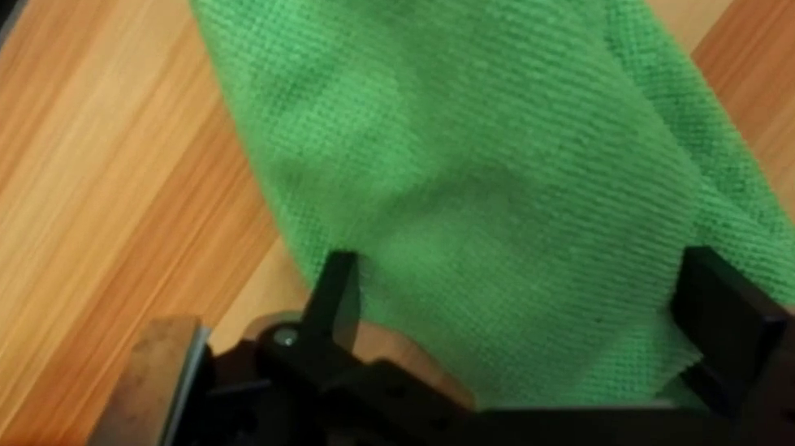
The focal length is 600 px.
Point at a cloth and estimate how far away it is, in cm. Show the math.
Pixel: (490, 136)
Edge pixels: (361, 265), (662, 28)
Span in the image = √((662 − 361)² + (265 − 28)²) = 383 px
True span ≈ 9.2 cm
Distance from the camera = focal length × true span / span in the image = 600 × 9.2 / 383 = 14.4 cm
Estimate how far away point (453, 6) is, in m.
0.127
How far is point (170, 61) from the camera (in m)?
0.140
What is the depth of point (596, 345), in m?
0.154
